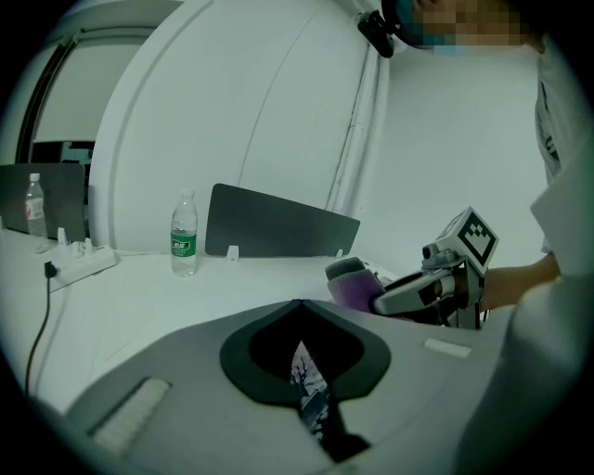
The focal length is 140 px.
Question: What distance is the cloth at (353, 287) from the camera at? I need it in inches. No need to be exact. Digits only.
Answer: 6

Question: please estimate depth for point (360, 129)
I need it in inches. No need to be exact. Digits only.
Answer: 26

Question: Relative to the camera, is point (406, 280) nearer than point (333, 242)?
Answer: yep

